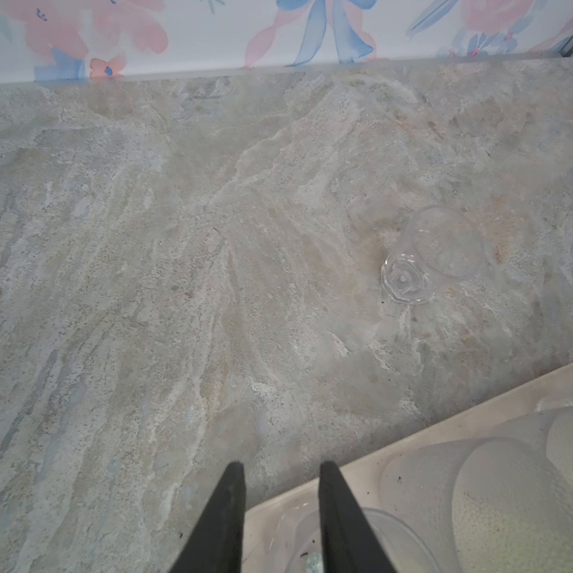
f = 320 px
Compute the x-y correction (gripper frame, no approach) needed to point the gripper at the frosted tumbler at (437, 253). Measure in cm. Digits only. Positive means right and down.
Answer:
16.5, 3.1
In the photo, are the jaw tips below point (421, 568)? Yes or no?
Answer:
No
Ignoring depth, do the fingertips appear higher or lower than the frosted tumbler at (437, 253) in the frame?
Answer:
Lower
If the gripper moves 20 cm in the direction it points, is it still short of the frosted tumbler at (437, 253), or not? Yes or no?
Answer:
Yes
